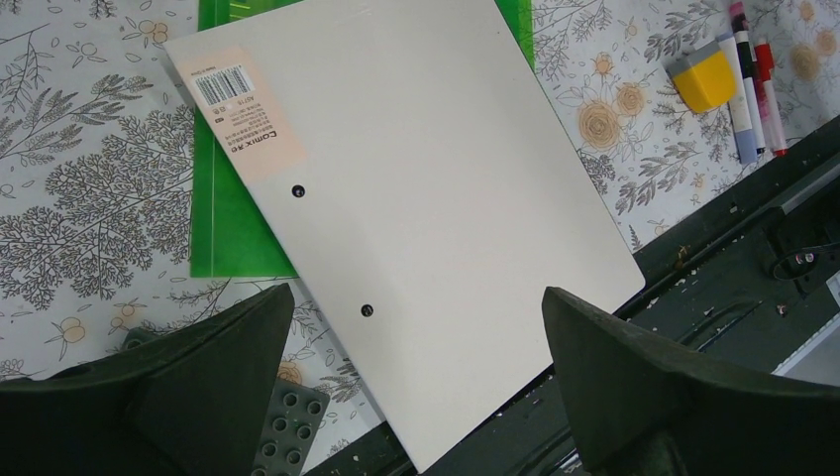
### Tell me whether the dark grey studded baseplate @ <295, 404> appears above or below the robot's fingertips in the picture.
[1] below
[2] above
1

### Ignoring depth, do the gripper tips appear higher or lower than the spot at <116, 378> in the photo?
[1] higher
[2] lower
1

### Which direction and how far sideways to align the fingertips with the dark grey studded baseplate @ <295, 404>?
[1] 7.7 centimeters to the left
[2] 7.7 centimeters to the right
1

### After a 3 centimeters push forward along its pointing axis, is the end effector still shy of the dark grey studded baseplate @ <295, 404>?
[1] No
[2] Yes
1

